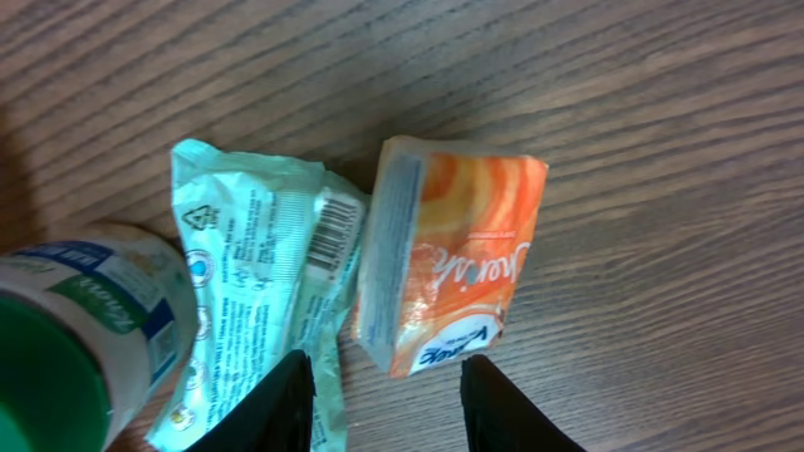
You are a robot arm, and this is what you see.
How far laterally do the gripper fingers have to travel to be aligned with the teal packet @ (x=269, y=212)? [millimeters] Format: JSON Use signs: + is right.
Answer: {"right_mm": -44}
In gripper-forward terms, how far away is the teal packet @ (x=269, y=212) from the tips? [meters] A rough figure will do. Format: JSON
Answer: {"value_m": 0.06}
